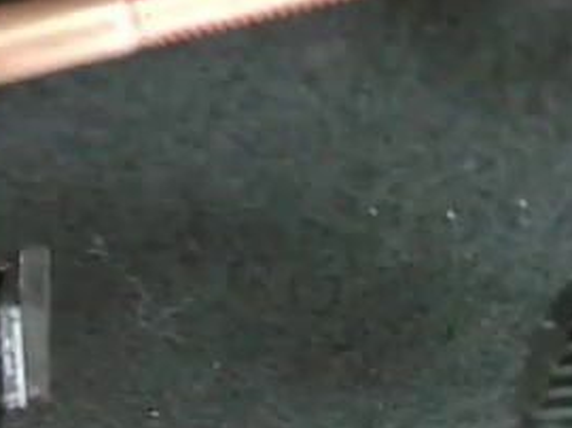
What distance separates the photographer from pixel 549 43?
0.405 ft

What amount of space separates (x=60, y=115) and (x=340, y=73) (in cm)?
4.0

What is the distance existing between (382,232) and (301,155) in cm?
1.7

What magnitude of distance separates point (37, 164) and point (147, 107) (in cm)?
2.0

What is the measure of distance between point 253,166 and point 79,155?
0.083ft

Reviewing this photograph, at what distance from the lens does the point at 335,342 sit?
0.516 feet

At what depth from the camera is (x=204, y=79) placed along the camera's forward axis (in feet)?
0.42

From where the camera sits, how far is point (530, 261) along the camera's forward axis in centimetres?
14.4

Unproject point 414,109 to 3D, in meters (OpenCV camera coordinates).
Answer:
(0.017, -0.014, 0.131)

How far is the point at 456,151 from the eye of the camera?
134mm

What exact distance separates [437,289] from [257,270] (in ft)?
0.09

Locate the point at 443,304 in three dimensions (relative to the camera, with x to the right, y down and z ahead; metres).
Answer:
(0.023, 0.013, 0.151)

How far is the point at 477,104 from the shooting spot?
0.13 m

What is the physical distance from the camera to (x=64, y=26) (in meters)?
0.12

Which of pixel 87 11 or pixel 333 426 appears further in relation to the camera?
pixel 333 426

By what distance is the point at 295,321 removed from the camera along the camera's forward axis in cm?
15.5

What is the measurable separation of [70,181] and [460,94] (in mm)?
57

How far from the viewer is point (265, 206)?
0.466 feet

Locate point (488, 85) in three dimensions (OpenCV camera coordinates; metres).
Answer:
(0.026, -0.017, 0.128)
